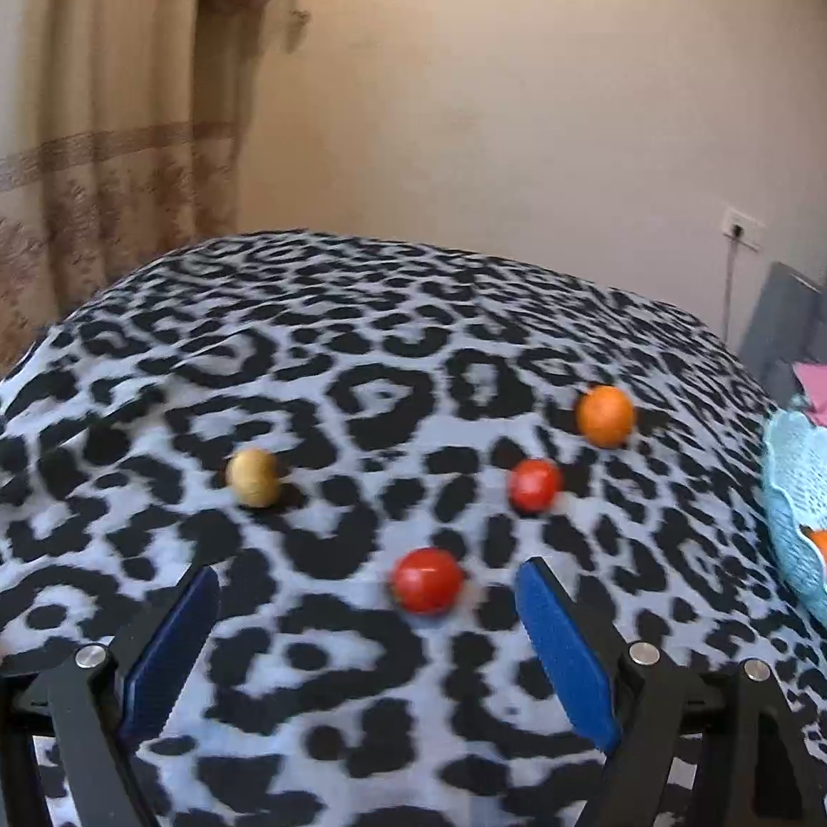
Prompt: If a wiper moved leftward across the whole photo, which would it pass later, the smaller red tomato seen at (428,575) or the smaller orange seen at (607,415)?
Response: the smaller red tomato

Prompt: Which side of the smaller orange seen at (607,415) do I nudge, left or right, so it ends up closer to the middle of the image?
Response: right

Prompt: If the smaller red tomato seen at (428,575) and the smaller orange seen at (607,415) were slid sideways until both sat on one line of sight from the camera, which would be hidden behind the other, the smaller orange seen at (607,415) or the smaller red tomato seen at (428,575)?
Response: the smaller orange

